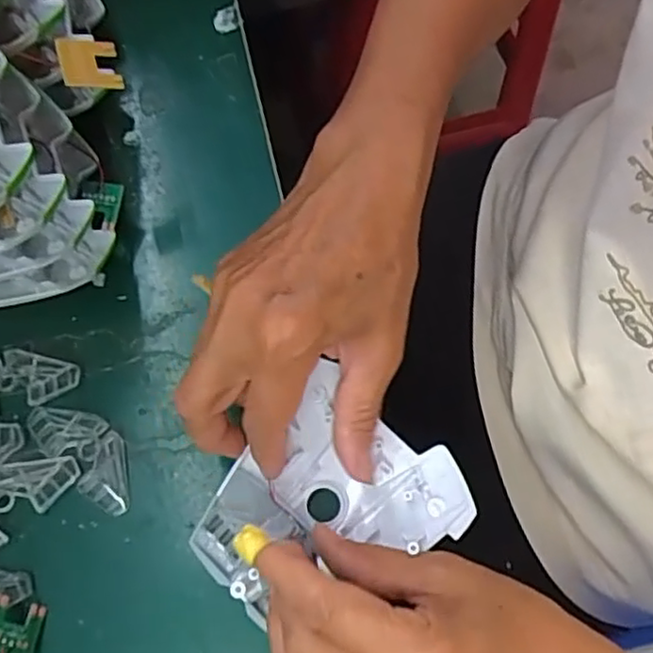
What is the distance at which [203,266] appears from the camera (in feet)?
1.197

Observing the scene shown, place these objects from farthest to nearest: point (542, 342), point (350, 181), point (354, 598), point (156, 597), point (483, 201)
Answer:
point (483, 201), point (542, 342), point (156, 597), point (350, 181), point (354, 598)

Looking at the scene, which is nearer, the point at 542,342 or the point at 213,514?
the point at 213,514

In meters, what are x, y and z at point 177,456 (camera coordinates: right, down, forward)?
(-0.072, 0.063, 0.320)

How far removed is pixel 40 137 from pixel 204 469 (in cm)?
18.8

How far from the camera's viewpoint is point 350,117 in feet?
0.932

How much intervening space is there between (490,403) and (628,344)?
0.448 ft

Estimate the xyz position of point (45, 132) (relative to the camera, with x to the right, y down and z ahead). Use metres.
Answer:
(-0.142, -0.098, 0.341)

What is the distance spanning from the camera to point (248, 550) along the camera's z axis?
10.17 inches

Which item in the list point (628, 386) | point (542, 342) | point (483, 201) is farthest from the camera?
point (483, 201)

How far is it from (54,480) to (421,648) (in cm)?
19.0

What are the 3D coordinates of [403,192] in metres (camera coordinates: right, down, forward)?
(0.031, -0.053, 0.268)

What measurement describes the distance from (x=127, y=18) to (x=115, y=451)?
0.279 metres

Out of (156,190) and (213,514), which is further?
(156,190)

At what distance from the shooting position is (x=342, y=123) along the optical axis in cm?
28.4

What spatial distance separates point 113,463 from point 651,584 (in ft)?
1.071

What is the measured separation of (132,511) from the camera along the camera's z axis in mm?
312

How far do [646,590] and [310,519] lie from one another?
0.239 meters

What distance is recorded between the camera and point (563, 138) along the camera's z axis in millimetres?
440

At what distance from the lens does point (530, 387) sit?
1.301ft

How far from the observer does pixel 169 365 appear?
338 millimetres

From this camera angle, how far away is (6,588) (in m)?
0.296

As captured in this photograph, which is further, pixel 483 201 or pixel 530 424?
pixel 483 201
